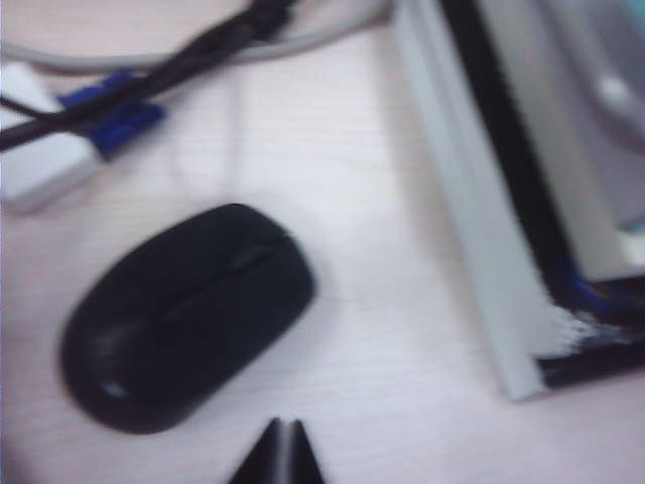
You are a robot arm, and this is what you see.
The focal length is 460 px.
[INFO] the mouse width: 60 mm.
[INFO] distance from camera to the mouse: 159 mm.
